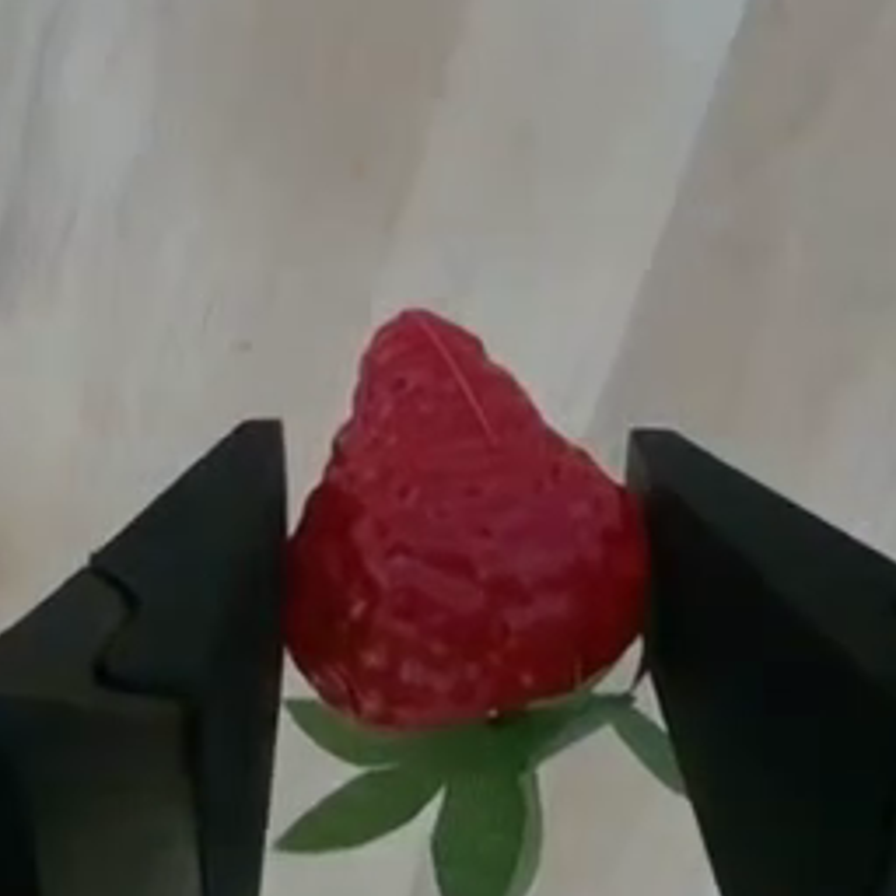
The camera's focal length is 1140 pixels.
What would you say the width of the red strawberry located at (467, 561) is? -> about 2.7 cm
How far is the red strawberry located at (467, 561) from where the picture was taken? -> about 8.4 cm
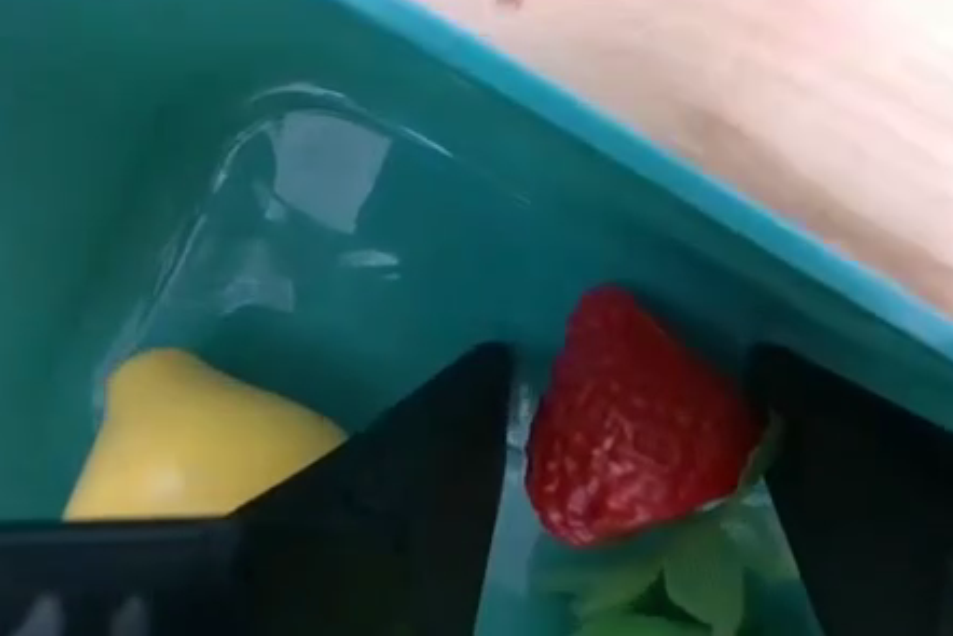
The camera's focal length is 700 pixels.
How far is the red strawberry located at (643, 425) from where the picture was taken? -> about 8.8 cm
